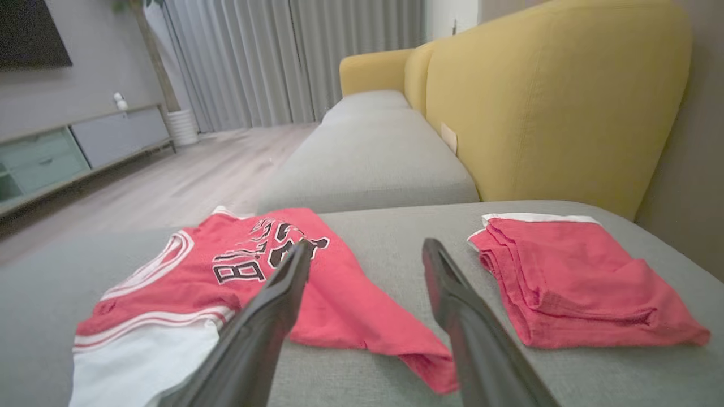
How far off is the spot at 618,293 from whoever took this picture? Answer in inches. It's about 9.0 in away.
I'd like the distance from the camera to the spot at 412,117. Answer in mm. About 1281 mm from the camera.
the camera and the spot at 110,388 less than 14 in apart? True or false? true
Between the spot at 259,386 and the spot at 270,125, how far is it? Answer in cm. 412.3 cm or so.
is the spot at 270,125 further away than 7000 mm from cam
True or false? false
